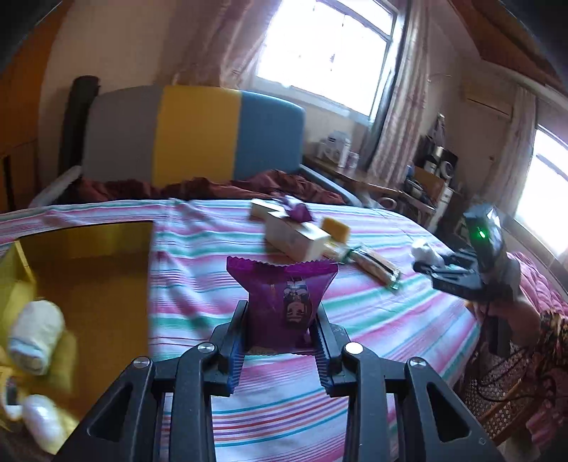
Which of the two, the cracker pack at x=372, y=263 or the purple packet at x=284, y=295, is further from the camera?
That would be the cracker pack.
The spot at pixel x=391, y=148 is how far from the camera?
Somewhere near 1498 mm.
What depth would a depth sensor at the camera report for the white carton at x=294, y=238?
342 mm or so.
Distance from camera: which is greater, the yellow block at x=335, y=229 or the spot at pixel x=198, y=157?
I'd go with the spot at pixel x=198, y=157.
Tell me which of the spot at pixel x=239, y=102 and the spot at pixel x=312, y=125 sits nearer to the lens.
It's the spot at pixel x=239, y=102.
Which is farther out, the spot at pixel x=397, y=360 or the spot at pixel x=421, y=318?
The spot at pixel x=421, y=318, by depth.
Range to the spot at pixel x=452, y=210?
Depth: 2097 mm.
